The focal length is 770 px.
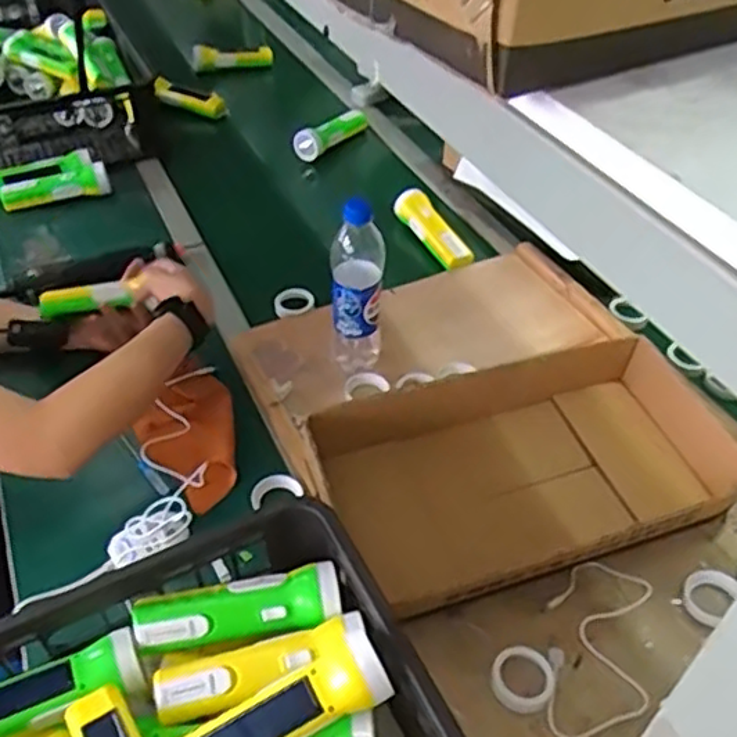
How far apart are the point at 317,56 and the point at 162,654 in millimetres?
1701

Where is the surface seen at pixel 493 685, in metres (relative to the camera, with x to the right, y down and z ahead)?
(0.109, 0.275, 0.670)

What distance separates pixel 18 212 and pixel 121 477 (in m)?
0.599

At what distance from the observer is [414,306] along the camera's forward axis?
43.76 inches

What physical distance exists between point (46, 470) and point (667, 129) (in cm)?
67.9

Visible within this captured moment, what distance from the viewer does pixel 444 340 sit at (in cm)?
107.0

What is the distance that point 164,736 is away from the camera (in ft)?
1.874

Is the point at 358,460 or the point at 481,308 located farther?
the point at 481,308

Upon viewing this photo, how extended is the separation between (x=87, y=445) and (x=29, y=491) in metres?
0.112

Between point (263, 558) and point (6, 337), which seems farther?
point (6, 337)

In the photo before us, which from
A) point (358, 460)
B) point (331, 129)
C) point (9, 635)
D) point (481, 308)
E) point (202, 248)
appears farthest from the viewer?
point (331, 129)

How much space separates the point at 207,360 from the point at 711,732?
0.750 metres

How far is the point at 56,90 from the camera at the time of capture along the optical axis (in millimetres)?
1538

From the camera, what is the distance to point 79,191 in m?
1.273

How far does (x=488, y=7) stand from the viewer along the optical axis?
298 millimetres

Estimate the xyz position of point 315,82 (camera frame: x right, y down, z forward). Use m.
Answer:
(-0.141, -0.756, 2.039)

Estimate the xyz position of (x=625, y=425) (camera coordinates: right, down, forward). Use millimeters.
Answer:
(297, 66, 891)

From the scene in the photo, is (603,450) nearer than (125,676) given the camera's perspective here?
No

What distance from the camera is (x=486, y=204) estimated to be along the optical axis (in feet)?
4.146

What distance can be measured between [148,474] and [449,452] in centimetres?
34.4

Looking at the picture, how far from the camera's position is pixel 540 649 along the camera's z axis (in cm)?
70.5

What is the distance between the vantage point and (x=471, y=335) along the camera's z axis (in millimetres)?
1065

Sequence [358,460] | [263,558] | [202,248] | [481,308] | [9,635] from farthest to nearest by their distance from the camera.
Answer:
[202,248], [481,308], [358,460], [263,558], [9,635]
